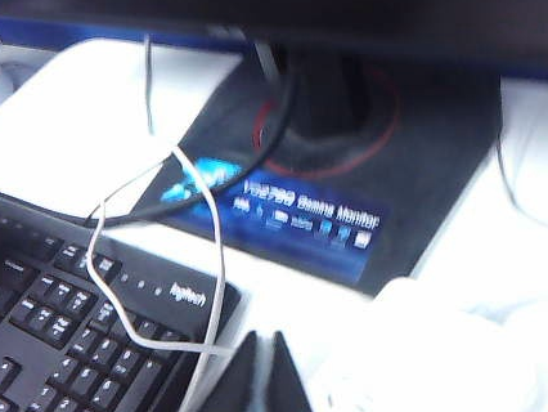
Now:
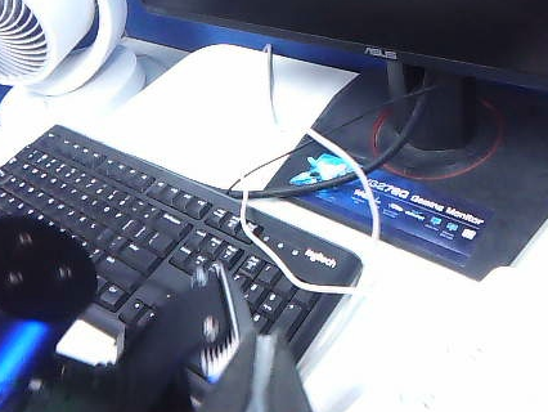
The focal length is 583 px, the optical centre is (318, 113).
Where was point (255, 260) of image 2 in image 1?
[109, 308]
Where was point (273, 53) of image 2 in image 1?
[152, 43]
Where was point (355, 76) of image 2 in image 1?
[239, 61]
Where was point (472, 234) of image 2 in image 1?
[367, 240]
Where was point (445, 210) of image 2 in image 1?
[336, 212]
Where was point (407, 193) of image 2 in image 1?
[293, 196]
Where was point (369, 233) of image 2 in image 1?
[249, 252]
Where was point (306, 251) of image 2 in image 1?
[172, 288]
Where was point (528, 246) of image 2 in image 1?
[432, 245]
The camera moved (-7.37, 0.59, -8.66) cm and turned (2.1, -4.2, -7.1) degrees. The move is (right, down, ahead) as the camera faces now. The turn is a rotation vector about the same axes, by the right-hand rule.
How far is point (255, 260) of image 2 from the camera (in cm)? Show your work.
Match in image 1: (109, 308)
Lens distortion: small
With the camera's turn undone = (109, 308) rotated by (-2.1, 4.2, 7.1) degrees = (131, 302)
Shift in x = 131 - 255 = -124 px
Pixels from centre = 131 - 318 = -187 px
Depth = (focal length * move right - pixels from centre * move ahead) / shift = (583 * (-7.37) - (-187) * (-8.66)) / (-124) = (-4296.71 - 1619.42) / (-124) = -5916.13 / (-124) = 47.7 cm
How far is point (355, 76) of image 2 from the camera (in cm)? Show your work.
Match in image 1: (239, 61)
Lens distortion: small
With the camera's turn undone = (239, 61) rotated by (-2.1, 4.2, 7.1) degrees = (288, 76)
Shift in x = 288 - 355 = -67 px
Pixels from centre = 288 - 318 = -30 px
Depth = (focal length * move right - pixels from centre * move ahead) / shift = (583 * (-7.37) - (-30) * (-8.66)) / (-67) = (-4296.71 - 259.8) / (-67) = -4556.51 / (-67) = 68.0 cm
